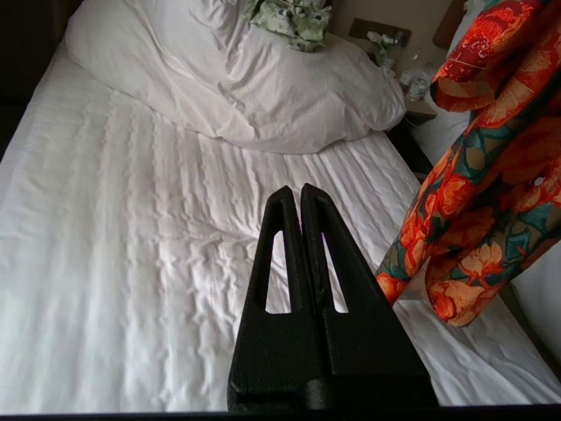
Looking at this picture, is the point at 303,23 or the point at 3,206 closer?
the point at 3,206

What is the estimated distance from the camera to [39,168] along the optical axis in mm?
826

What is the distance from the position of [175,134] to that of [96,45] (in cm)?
38.2

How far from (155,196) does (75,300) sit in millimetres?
319

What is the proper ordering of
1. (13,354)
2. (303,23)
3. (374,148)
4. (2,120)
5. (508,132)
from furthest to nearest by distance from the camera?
(2,120) → (374,148) → (303,23) → (13,354) → (508,132)

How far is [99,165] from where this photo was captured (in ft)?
2.923

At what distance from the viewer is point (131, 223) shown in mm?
792

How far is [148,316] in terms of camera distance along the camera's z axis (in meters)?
0.650

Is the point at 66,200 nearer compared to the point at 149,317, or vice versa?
the point at 149,317

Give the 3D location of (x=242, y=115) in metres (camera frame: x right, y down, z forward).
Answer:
(-0.110, -0.267, 1.053)

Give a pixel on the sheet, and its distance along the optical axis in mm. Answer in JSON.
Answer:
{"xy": [123, 233], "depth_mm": 766}

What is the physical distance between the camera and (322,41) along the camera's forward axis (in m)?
1.082

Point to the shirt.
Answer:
[520,145]

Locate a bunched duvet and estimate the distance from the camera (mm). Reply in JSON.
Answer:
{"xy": [241, 75], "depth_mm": 1040}

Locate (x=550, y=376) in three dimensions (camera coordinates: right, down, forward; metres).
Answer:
(0.560, 0.346, 0.796)

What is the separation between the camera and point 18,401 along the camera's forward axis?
48.9 cm

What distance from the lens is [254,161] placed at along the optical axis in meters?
1.085

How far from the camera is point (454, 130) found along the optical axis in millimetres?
1756

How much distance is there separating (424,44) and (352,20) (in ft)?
1.520

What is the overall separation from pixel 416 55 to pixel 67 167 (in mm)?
1927
